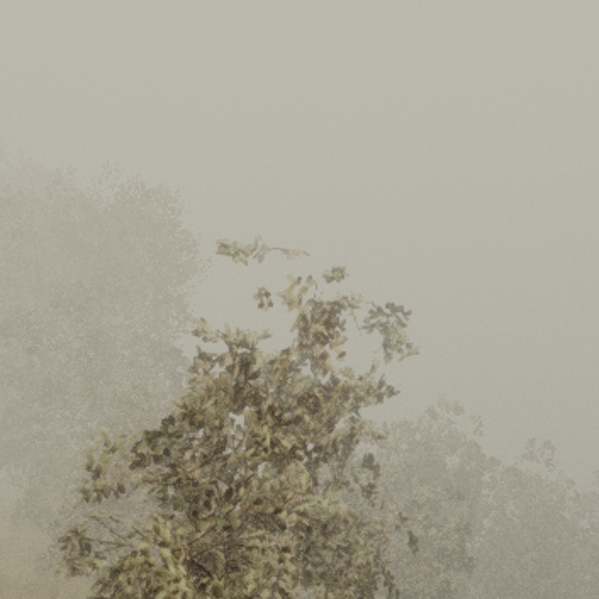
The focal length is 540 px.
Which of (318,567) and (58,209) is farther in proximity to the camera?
(58,209)

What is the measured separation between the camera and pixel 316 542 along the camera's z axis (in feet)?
27.0

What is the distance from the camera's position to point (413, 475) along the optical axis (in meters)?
22.0

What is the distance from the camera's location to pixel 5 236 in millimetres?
19442

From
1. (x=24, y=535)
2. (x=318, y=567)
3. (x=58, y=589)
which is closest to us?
(x=318, y=567)

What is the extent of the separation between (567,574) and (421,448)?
10.0 meters

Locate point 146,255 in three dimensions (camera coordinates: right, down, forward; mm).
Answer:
(-5463, -1837, 20903)

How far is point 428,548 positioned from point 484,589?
945cm

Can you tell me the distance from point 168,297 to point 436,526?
1187cm

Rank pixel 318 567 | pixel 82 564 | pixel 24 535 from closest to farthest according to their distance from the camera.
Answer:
pixel 82 564, pixel 318 567, pixel 24 535

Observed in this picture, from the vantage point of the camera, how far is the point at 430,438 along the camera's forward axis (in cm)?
2249

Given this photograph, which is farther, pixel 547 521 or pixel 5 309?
pixel 547 521

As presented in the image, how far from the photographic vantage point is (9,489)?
92.1 ft

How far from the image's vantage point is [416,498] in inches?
721

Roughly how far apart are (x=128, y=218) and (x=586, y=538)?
25080mm

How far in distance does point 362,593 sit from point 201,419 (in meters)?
5.32

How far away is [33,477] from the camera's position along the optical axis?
21.4m

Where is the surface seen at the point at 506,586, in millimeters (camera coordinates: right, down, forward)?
(8356, 11016, 22853)

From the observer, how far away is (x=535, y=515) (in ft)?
76.0

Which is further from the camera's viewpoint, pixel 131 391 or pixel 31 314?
pixel 131 391

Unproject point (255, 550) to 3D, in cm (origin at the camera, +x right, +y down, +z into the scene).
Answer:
(-34, 220, 553)

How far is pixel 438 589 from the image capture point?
16.4 m

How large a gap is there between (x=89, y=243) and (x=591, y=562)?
25.6 metres
